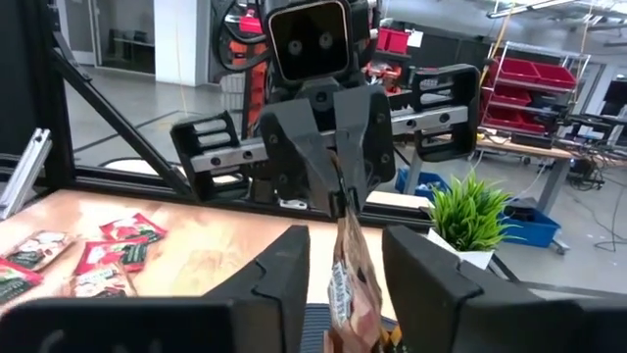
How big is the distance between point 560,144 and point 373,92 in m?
2.81

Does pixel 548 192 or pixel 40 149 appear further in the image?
pixel 548 192

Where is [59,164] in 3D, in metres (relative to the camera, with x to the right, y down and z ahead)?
(-0.439, -0.024, 0.540)

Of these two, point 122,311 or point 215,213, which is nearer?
point 122,311

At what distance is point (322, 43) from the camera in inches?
7.66

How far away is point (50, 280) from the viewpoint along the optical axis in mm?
364

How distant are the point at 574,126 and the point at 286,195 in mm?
4363

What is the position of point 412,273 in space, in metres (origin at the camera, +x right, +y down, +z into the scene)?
(0.025, 0.024, 0.079)

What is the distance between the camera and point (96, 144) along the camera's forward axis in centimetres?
280.5

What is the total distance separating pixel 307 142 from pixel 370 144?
1.64 inches

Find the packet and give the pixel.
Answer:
(347,257)

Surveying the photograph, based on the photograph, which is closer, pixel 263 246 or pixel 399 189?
pixel 263 246

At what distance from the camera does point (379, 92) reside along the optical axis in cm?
17.9

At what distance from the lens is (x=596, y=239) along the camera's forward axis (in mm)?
2585

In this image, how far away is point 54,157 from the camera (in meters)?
0.53

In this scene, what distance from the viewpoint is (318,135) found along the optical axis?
17.0cm

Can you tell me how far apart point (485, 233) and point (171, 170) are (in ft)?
1.67

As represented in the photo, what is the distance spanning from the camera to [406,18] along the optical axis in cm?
416.2
